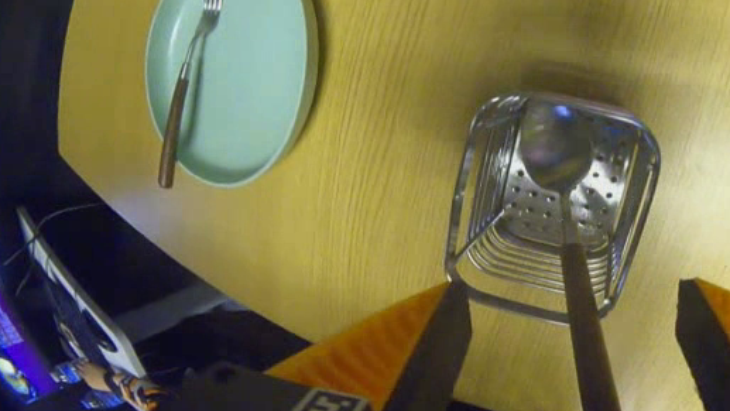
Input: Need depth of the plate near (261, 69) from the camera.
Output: 13.5 inches
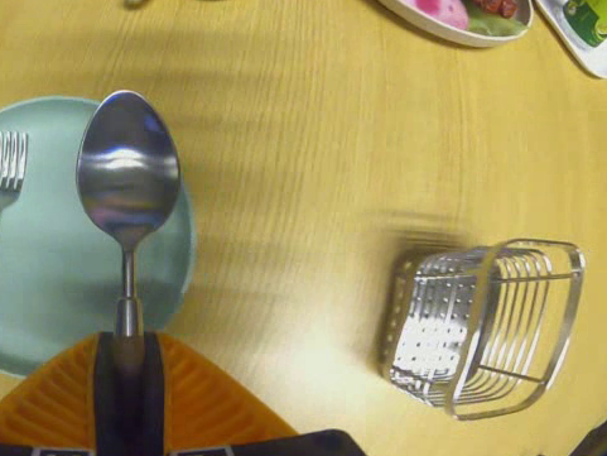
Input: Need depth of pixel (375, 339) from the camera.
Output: 10.4 inches
